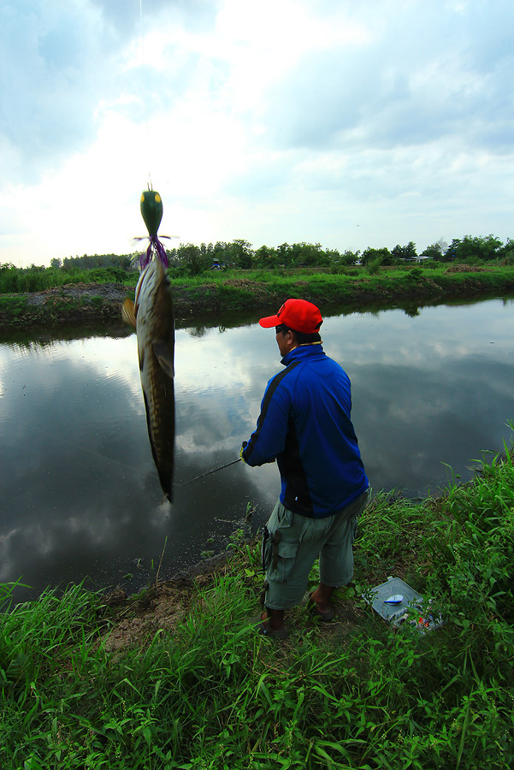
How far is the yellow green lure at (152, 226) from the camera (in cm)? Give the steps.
Edge pixels: (146, 190), (148, 263)
Actual size ≈ 14.2 cm
Size in the image = √((148 − 146)² + (263 − 190)²) = 73 px
Focal length ≈ 380 px
Distance = focal length × actual size / size in the image = 380 × 14.2 / 73 = 73.9 cm
